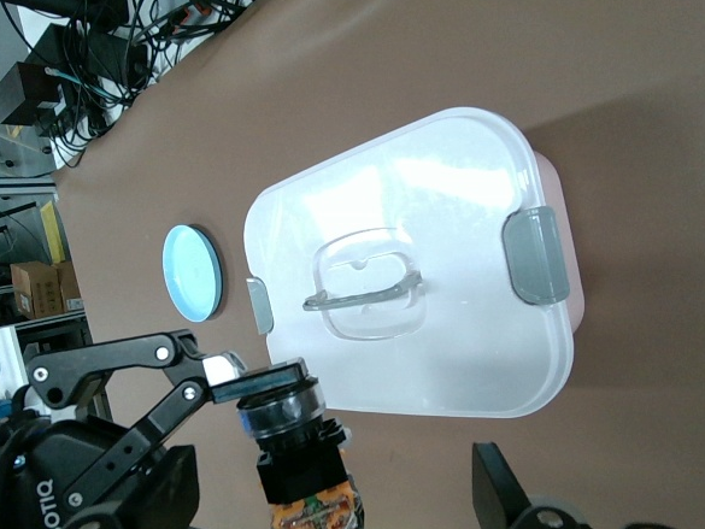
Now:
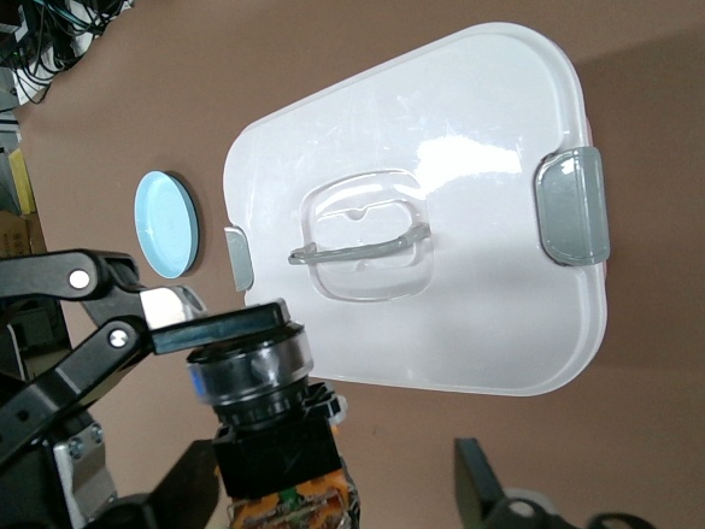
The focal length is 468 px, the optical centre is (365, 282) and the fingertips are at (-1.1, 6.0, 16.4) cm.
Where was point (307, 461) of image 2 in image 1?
[323, 476]
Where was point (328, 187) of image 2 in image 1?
[334, 242]
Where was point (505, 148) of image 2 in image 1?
[477, 209]
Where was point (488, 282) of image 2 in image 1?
[472, 320]
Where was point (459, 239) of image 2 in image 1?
[446, 284]
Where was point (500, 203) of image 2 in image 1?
[477, 253]
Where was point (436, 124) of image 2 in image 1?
[420, 189]
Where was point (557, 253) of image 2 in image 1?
[525, 294]
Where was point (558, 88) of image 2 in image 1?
[515, 159]
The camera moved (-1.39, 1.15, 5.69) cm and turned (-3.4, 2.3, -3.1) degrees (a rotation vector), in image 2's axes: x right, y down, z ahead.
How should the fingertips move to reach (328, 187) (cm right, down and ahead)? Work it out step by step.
In image 1: (334, 242)
Lens distortion: small
With the camera's turn undone = (334, 242) rotated by (3.4, -2.3, 3.1) degrees = (318, 212)
Parallax in y = 212 - 187 = 25 px
Pixels from centre = 212 - 282 = -70 px
Depth = (focal length * move down - pixels from centre * move ahead) / parallax = (468 * 1.15 - (-70) * 5.69) / 25 = (538.2 - (-398.3)) / 25 = 936.5 / 25 = 37.5 cm
Right of the camera = (x - centre x) * depth / focal length = (328 - 365) * 37.5 / 468 = -3.0 cm
Down from the camera = (y - centre y) * depth / focal length = (187 - 282) * 37.5 / 468 = -7.6 cm
Offset = (right, down, depth) - fingertips = (-3.0, -7.6, 37.5) - (-1.1, 6.0, 16.4) = (-1.9, -13.6, 21.1) cm
Between the fingers? no
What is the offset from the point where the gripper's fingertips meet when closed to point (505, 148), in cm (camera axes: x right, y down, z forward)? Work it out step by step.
In image 1: (477, 209)
Lens distortion: small
With the camera's turn undone = (477, 209) rotated by (3.4, -2.3, 3.1) degrees = (463, 187)
Parallax in x = 463 - 505 = -42 px
Pixels from centre = 463 - 365 = 98 px
Depth = (focal length * move right - pixels from centre * move ahead) / parallax = (468 * (-1.39) - 98 * 5.69) / (-42) = (-650.52 - 557.62) / (-42) = -1208.14 / (-42) = 28.8 cm
Right of the camera = (x - centre x) * depth / focal length = (505 - 365) * 28.8 / 468 = 8.6 cm
Down from the camera = (y - centre y) * depth / focal length = (148 - 282) * 28.8 / 468 = -8.2 cm
Offset = (right, down, depth) - fingertips = (8.6, -8.2, 28.8) - (-1.1, 6.0, 16.4) = (9.7, -14.2, 12.4) cm
Between the fingers? no
